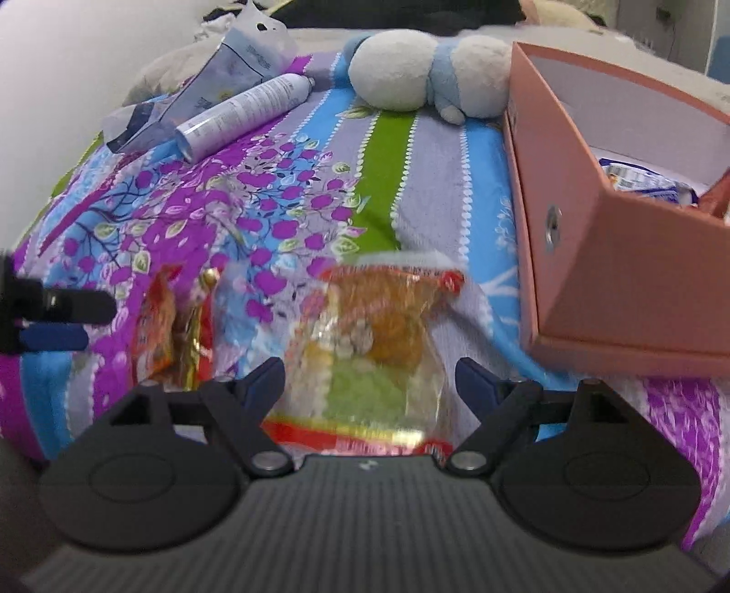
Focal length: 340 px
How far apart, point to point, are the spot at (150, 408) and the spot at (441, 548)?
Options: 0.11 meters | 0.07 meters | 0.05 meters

0.07 meters

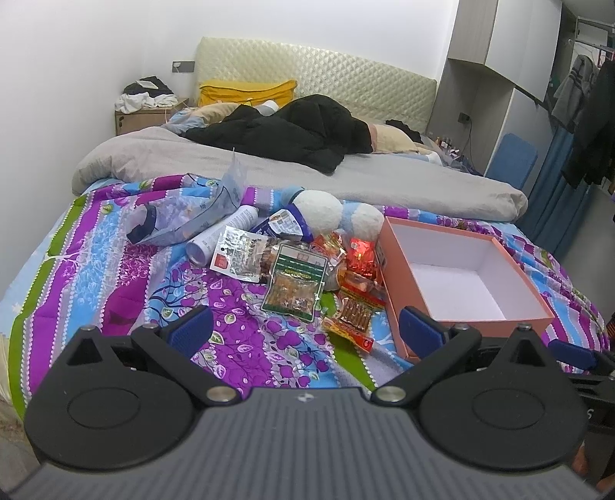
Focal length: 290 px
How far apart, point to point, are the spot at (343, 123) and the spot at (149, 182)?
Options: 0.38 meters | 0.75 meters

0.75 meters

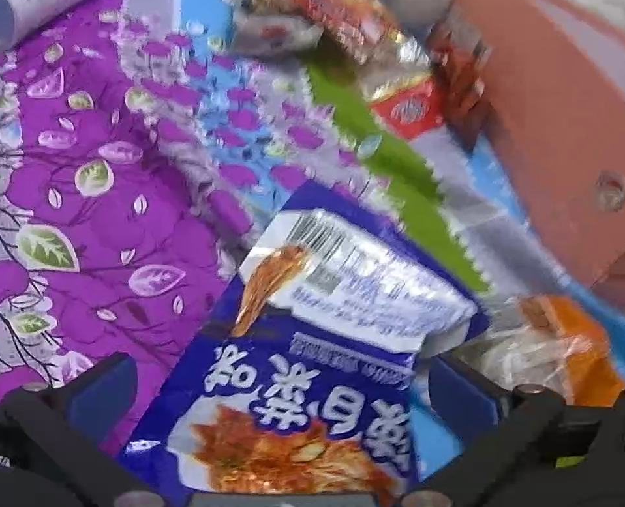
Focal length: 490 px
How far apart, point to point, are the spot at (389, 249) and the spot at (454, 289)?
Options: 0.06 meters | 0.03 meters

0.03 meters

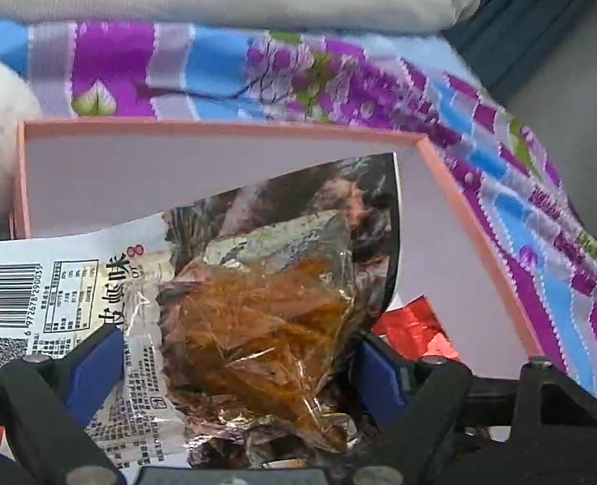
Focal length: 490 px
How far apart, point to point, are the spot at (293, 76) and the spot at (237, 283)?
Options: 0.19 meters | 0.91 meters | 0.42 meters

0.42 meters

